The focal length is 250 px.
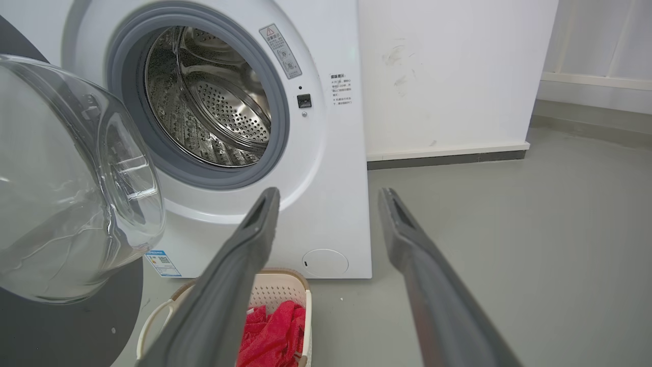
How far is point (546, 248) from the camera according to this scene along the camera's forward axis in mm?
671

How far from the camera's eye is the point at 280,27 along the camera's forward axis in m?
0.377

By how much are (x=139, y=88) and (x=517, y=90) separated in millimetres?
1160

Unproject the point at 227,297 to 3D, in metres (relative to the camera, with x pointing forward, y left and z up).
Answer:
(0.071, 0.027, -0.033)

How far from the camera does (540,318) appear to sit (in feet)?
1.741

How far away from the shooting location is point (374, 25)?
0.843 m

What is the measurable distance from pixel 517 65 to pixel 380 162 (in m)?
0.591

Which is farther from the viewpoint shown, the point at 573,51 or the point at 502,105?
the point at 573,51

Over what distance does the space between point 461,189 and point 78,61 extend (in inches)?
43.75

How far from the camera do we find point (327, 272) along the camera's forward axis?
64.9cm

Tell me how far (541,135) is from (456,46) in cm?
71.0

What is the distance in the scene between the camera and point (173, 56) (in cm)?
75.6

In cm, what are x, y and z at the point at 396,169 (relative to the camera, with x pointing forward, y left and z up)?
(112.1, -32.2, 5.5)

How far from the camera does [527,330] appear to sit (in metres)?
0.517

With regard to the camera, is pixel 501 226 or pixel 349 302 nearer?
pixel 349 302

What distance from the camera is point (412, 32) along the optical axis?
2.766ft

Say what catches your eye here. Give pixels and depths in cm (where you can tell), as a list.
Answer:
- washing machine door (61, 204)
- grey floor (509, 230): 74.7 cm
- perforated steel drum (214, 112): 85.6 cm
- round cap (325, 262): 62.9 cm
- blue label (163, 262): 70.3 cm
- cream basket (285, 287): 57.3 cm
